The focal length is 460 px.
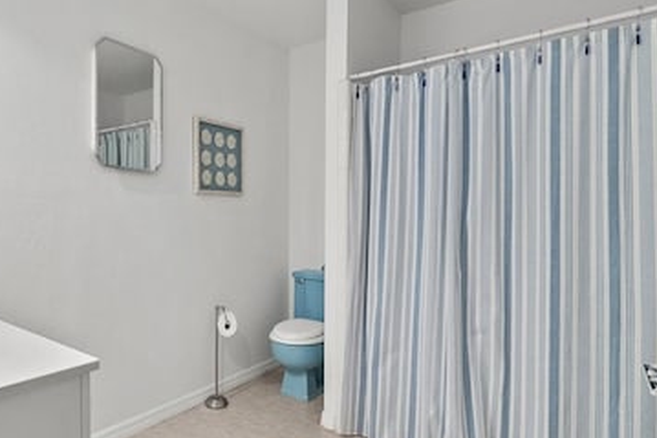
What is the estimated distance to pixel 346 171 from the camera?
7.87 ft

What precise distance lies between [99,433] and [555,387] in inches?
76.7

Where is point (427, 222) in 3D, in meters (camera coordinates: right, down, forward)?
(0.42, 0.01, 2.22)

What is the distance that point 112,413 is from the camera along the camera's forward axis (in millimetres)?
2066

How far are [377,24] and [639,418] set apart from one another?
6.92 feet

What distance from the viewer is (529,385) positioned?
206 cm

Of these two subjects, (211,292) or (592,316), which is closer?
(592,316)

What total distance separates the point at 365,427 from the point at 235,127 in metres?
1.84

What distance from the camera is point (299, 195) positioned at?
11.1ft

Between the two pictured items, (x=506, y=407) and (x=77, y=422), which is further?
(x=506, y=407)

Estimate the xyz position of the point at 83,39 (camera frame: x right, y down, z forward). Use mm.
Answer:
(-1107, -812, 1841)

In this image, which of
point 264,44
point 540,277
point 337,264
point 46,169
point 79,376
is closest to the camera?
point 79,376

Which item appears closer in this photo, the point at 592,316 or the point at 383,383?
the point at 592,316

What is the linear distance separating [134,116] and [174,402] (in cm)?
155

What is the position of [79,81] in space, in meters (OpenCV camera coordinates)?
(-1.11, -0.62, 1.83)

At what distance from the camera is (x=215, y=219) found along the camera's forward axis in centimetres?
269

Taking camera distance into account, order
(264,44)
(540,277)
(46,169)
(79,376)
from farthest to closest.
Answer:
(264,44) > (540,277) > (46,169) > (79,376)

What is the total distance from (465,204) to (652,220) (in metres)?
0.62

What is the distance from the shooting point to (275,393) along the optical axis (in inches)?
112

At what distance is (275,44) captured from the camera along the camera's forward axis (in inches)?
126

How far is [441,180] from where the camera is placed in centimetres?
221

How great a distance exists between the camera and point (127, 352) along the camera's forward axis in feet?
6.99

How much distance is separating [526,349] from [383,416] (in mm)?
725
